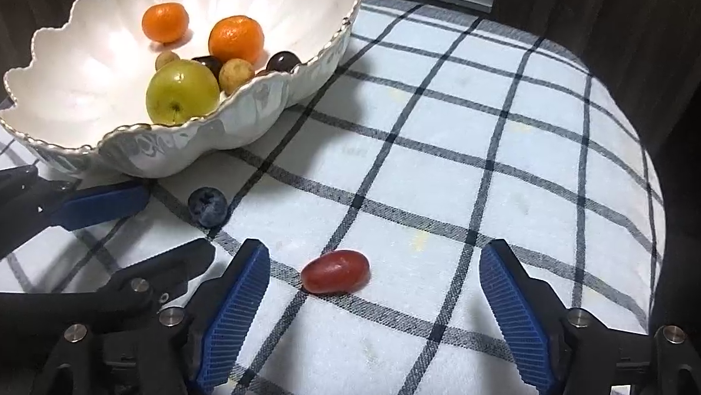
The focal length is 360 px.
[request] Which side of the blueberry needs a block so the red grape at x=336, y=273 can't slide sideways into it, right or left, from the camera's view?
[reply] Right
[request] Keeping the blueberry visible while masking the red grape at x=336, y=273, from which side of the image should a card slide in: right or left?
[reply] Right
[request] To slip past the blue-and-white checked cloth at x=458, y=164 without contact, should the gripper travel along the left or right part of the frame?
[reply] Left
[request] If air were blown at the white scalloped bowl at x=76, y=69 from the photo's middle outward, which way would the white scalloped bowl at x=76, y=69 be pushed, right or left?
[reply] Left
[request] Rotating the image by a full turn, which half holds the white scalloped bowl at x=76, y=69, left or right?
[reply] Left
